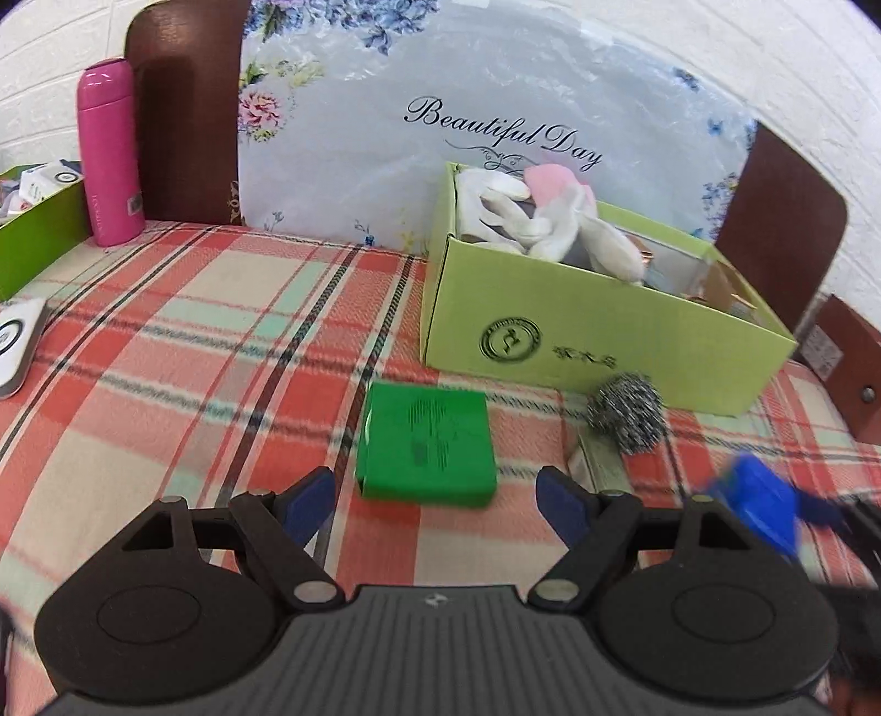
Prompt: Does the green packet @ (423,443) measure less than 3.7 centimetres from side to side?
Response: No

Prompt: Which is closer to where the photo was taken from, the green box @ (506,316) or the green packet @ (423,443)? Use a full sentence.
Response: Depth-wise, of the green box @ (506,316) and the green packet @ (423,443), the nearer is the green packet.

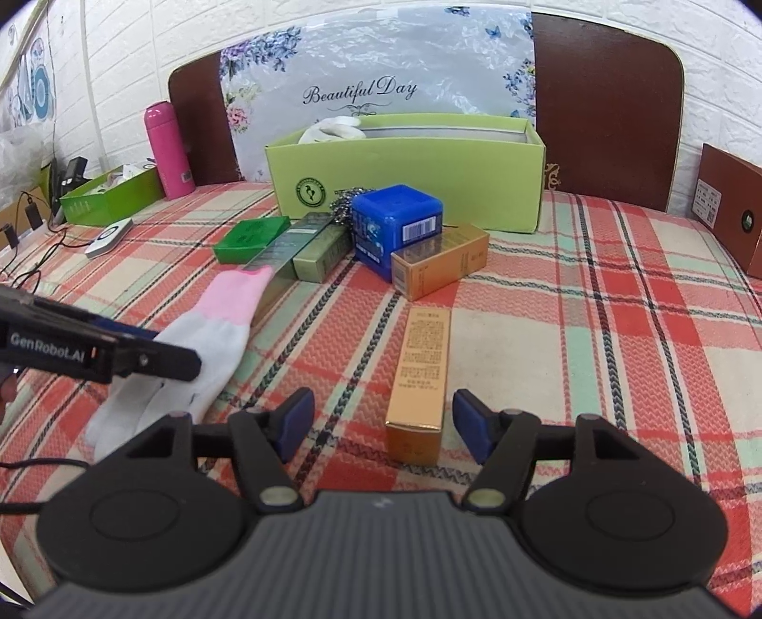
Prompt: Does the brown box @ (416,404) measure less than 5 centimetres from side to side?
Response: Yes

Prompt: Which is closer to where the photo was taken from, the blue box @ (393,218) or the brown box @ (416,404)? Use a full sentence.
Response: Depth-wise, of the blue box @ (393,218) and the brown box @ (416,404), the nearer is the brown box.

